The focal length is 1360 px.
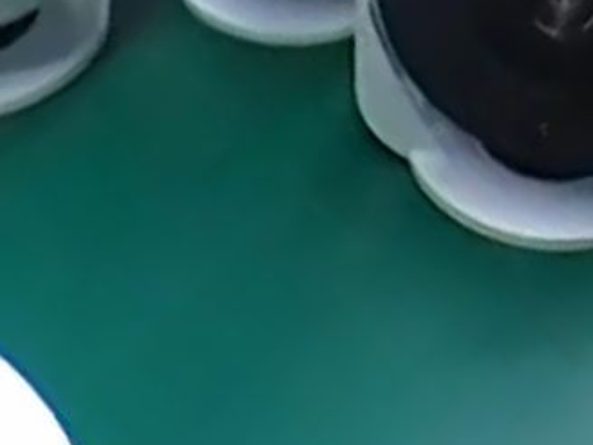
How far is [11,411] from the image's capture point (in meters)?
0.210

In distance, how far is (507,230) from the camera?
380 mm

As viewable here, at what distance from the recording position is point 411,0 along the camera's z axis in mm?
337

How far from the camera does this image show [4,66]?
1.382 feet

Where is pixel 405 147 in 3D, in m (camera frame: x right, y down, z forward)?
(0.031, -0.021, 0.388)

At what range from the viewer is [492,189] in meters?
0.387

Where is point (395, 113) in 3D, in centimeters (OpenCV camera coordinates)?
(2.8, -3.1, 38.5)

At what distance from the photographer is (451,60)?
1.121 ft

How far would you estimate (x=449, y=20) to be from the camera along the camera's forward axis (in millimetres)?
333

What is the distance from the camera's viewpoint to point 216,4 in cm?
43.1

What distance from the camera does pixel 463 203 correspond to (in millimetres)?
388

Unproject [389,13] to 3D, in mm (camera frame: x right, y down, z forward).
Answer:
(23, -53, 343)
